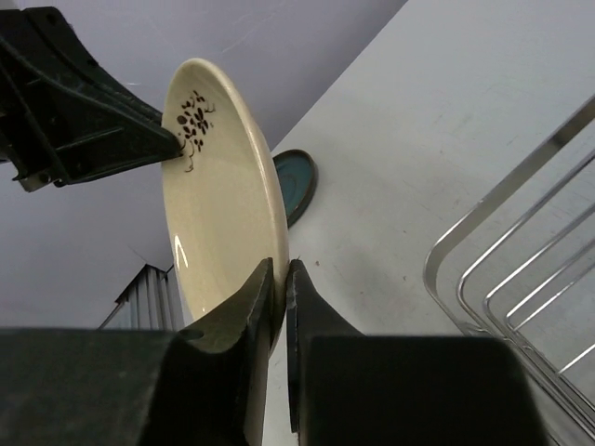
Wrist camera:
front-most of the spot at (550, 91), the spot at (148, 181) - The spot at (550, 91).
the spot at (445, 22) depth (from camera) - 0.45 metres.
the spot at (415, 229) or the spot at (415, 115) nearer camera - The spot at (415, 229).
3D distance between the spot at (415, 229) and the spot at (415, 115) - 0.15 metres.
the spot at (509, 33) z distance from camera - 0.37 metres.
the spot at (269, 381) depth value - 0.36 metres.
